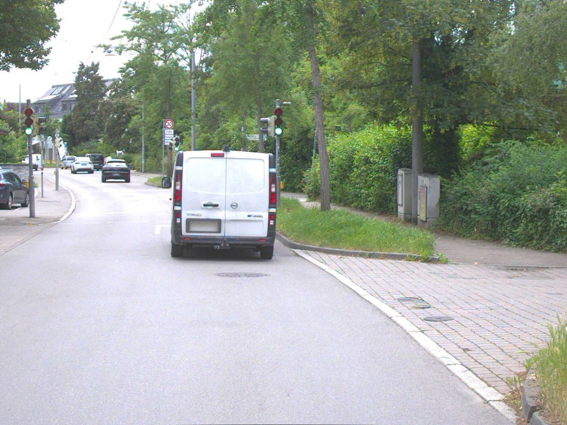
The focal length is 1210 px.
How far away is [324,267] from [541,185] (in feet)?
22.9

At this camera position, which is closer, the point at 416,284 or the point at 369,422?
the point at 369,422

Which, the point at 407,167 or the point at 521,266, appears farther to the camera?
the point at 407,167

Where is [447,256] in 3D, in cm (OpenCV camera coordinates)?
(290, 77, 2154)

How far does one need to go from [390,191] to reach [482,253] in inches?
565

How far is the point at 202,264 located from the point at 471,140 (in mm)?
18052

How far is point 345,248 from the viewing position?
76.0ft

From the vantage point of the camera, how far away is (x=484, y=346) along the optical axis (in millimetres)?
10832

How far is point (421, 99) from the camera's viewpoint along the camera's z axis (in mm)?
30565

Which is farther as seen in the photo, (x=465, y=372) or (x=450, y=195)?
(x=450, y=195)

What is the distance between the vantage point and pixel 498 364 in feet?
32.6

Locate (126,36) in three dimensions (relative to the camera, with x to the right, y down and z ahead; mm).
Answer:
(-10270, -11423, 79313)

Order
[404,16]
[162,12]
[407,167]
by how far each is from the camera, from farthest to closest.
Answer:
1. [162,12]
2. [407,167]
3. [404,16]

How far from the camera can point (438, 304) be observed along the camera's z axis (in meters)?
14.7

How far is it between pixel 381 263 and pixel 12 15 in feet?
52.7

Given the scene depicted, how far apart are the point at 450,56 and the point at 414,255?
36.4ft

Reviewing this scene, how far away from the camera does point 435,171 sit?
31.6m

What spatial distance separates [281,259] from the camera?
2127cm

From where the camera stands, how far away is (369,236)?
2288 cm

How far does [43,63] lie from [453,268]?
16.0 meters

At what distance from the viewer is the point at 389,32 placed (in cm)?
3064

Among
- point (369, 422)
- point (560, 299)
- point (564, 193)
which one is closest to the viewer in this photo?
point (369, 422)

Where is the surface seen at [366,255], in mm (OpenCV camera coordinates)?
(1539, 784, 22433)
